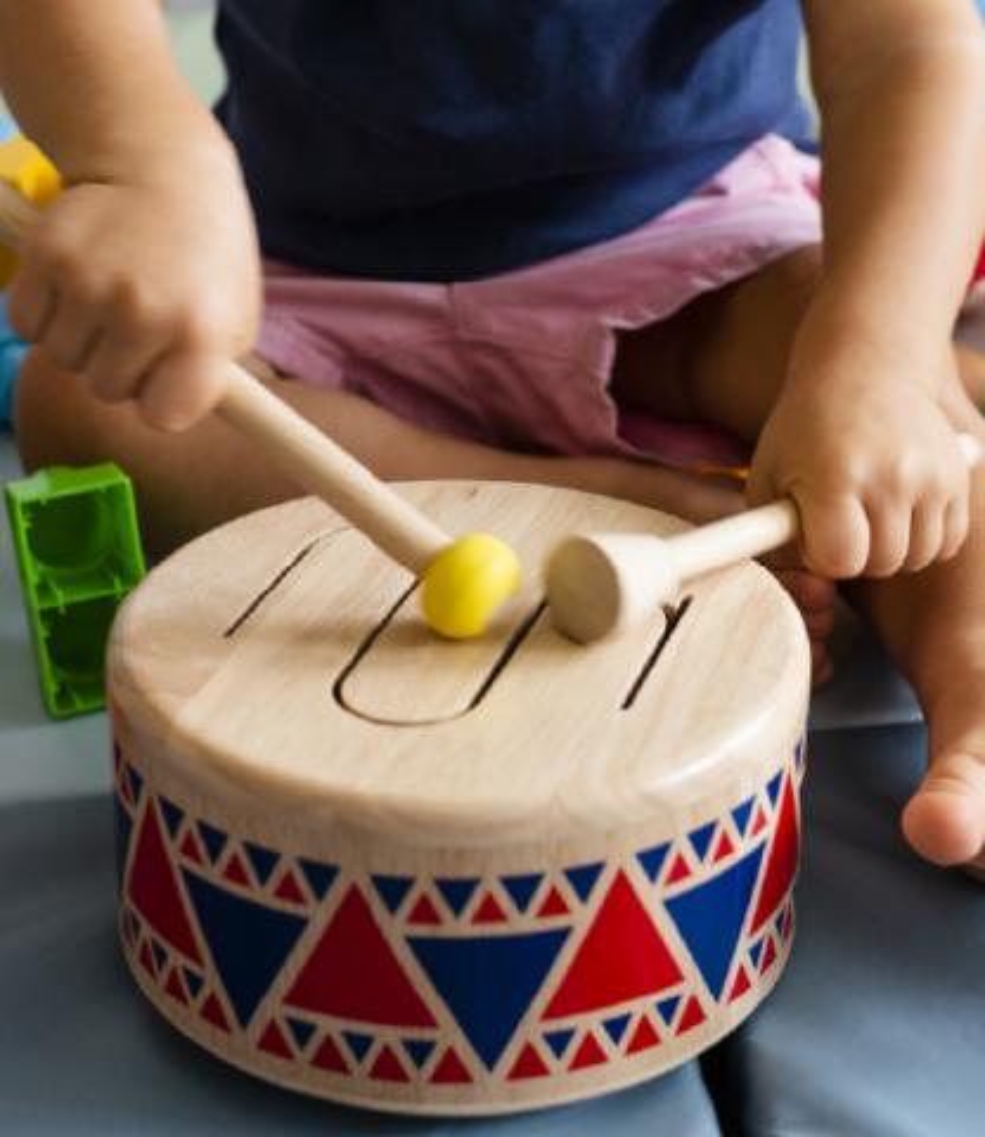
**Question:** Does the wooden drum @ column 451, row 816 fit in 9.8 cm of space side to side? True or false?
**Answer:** false

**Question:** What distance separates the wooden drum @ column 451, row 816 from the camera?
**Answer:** approximately 57.6 cm

